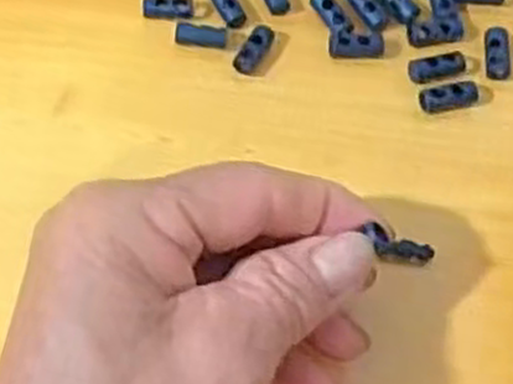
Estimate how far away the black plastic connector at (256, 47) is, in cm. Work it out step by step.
Edge pixels: (268, 26), (240, 73)
True size ≈ 1.9 cm
Size in pixels = √((268 − 240)² + (73 − 26)²) = 55 px
Focal length ≈ 900 px
Depth = focal length × true size ÷ size in pixels = 900 × 1.9 ÷ 55 = 31.1 cm
